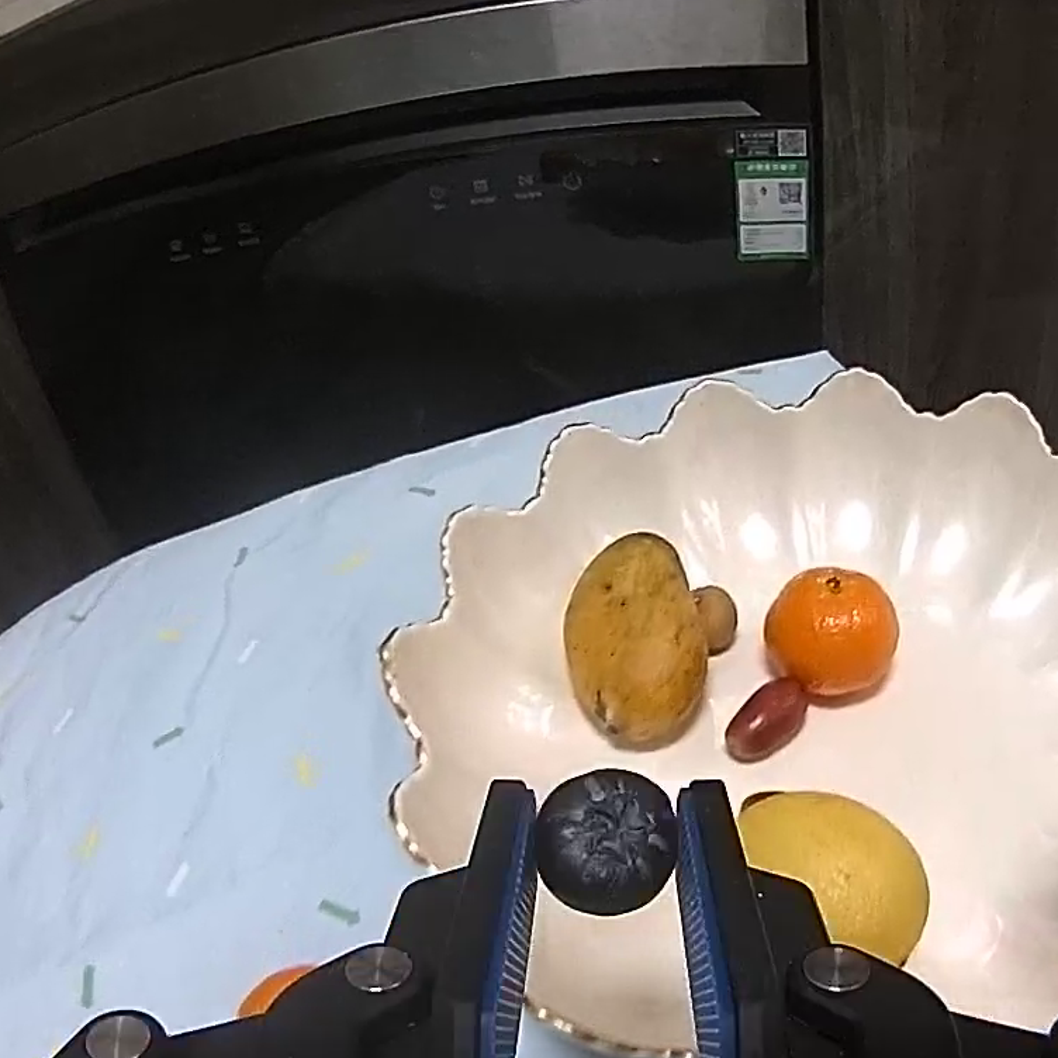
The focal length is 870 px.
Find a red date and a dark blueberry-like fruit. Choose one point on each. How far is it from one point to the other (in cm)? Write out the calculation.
Red date: pixel (767, 715), depth ≈ 28.0 cm
Dark blueberry-like fruit: pixel (605, 842), depth ≈ 11.4 cm
Difference in the image plane ≈ 5.4 cm
Depth difference = 28.0 - 11.4 = 16.6 cm
Distance = √(difference in the image plane² + depth difference²) = √(5.4² + 16.6²) = 17.5 cm
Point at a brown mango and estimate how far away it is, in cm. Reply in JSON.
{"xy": [633, 659], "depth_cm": 28.2}
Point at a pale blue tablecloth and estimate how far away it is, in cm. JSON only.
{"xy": [124, 757], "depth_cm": 31.5}
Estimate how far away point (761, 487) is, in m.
0.350
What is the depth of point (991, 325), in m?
0.522
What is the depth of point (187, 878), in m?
0.273
